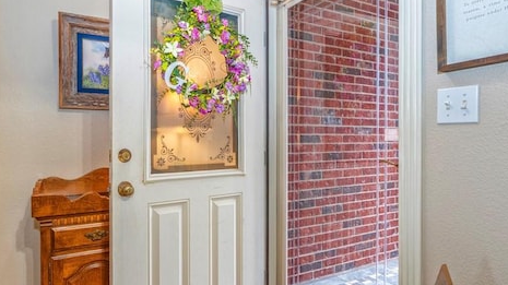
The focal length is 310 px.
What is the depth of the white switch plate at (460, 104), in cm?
97.9
